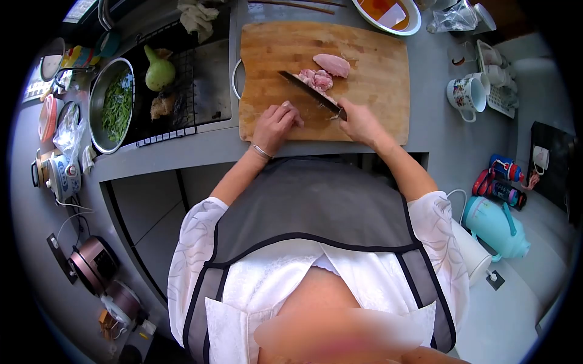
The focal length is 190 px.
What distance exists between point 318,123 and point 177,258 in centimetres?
39.9

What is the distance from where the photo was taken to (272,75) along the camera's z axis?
0.382 m

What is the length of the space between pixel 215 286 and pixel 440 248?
0.287 metres

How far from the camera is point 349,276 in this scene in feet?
0.533

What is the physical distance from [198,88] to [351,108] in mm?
619

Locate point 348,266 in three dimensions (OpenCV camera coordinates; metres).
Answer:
(0.052, 0.085, 0.172)

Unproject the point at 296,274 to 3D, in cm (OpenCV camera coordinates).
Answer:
(-0.1, 8.6, 16.2)

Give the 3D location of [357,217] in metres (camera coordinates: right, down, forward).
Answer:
(0.071, 0.040, 0.209)

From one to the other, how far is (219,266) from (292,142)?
348mm

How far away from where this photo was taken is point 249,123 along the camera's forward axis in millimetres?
422

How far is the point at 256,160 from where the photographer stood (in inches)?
14.91

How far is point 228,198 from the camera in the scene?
1.134 ft

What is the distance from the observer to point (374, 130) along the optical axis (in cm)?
30.5

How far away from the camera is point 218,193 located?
347 millimetres

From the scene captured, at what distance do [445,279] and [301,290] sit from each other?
0.583 ft

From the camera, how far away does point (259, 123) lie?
1.219 ft

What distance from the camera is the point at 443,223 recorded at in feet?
0.637
